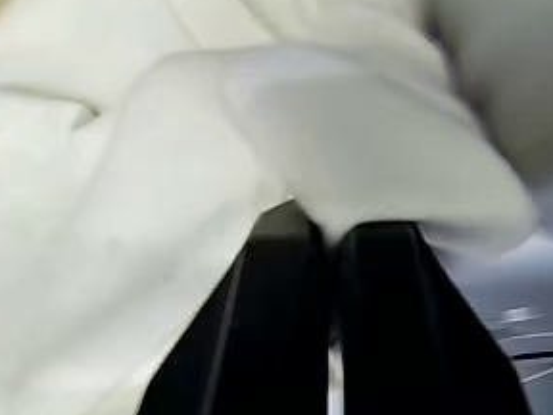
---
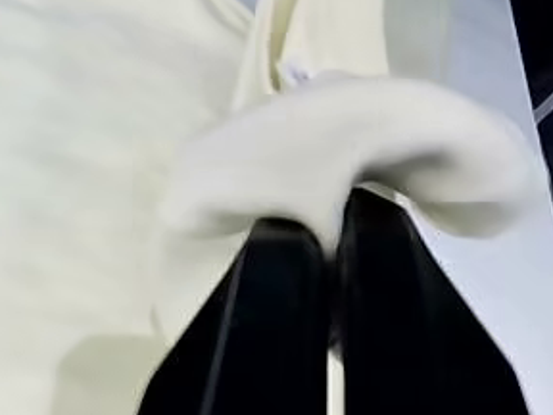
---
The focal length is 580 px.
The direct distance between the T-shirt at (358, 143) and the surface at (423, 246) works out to 0.8 inches.
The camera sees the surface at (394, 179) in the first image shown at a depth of 3.4 inches.
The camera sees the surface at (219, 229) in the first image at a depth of 4.5 inches.
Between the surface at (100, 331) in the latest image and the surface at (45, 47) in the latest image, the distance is 5.5 inches.
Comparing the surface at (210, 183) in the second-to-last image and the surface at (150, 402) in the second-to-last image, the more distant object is the surface at (210, 183) in the second-to-last image.
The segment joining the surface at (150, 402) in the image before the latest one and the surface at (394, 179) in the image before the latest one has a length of 1.8 inches.
